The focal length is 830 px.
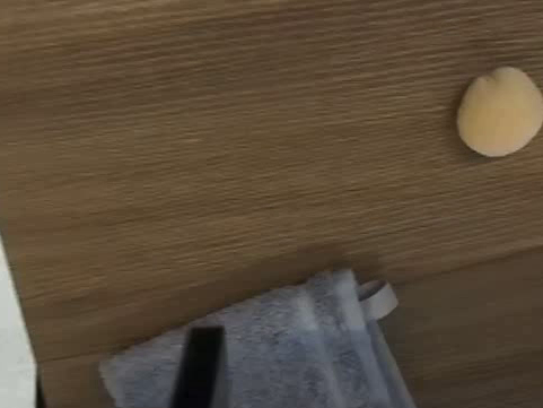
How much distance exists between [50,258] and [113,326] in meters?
0.06

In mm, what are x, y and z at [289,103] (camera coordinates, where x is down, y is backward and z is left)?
(-63, -533, -12)

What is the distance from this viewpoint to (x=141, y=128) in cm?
53.1

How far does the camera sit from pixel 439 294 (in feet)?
1.88

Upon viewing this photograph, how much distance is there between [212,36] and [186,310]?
181mm

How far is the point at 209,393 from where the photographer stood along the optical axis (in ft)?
0.41

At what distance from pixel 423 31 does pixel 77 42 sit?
0.701 ft

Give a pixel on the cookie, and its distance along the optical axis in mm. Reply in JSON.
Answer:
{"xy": [501, 112], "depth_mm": 517}

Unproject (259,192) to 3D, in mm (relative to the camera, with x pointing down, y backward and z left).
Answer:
(-7, -547, 8)

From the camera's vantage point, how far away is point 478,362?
0.59 metres

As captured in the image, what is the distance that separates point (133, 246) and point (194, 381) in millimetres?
426

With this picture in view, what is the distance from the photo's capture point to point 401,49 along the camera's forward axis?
52.9cm

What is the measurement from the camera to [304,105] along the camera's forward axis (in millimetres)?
534

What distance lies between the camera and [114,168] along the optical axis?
1.761 ft

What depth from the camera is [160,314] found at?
22.13 inches
